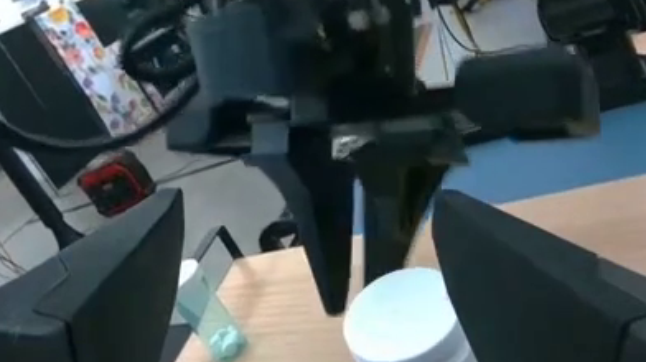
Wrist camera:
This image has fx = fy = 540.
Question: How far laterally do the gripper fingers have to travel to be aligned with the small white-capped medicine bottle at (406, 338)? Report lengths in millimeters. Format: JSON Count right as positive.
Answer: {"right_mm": 39}

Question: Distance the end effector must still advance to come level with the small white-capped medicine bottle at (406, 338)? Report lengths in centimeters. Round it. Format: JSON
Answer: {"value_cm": 5}

